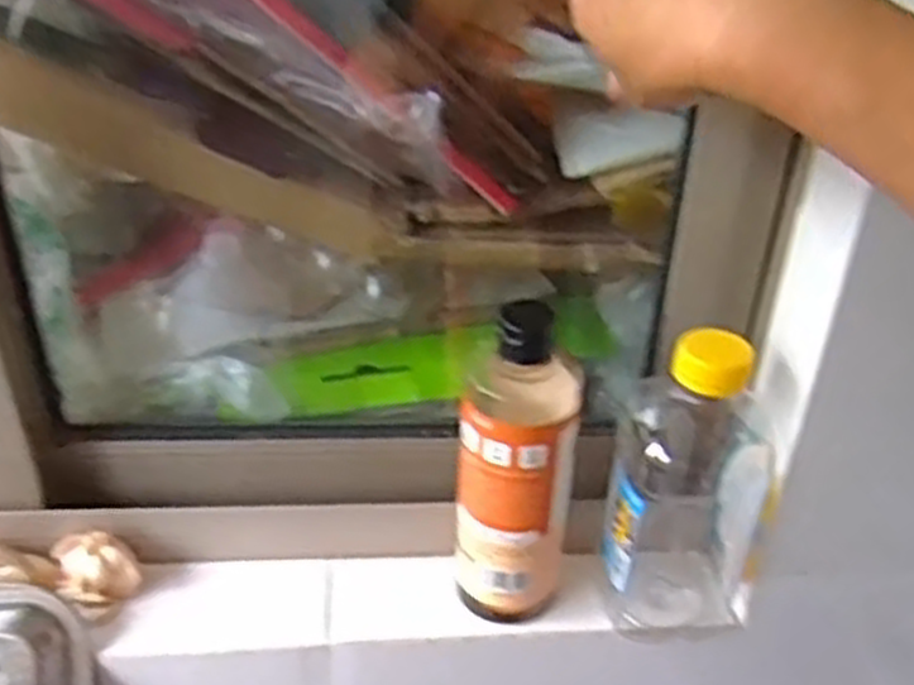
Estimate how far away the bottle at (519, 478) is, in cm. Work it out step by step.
Opposite edges: (535, 299), (492, 621)
Actual size ≈ 18.8 cm
Size in pixels = √((535 - 492)² + (621 - 299)²) = 325 px
Focal length ≈ 1010 px
Depth = focal length × actual size / size in pixels = 1010 × 18.8 / 325 = 58.4 cm
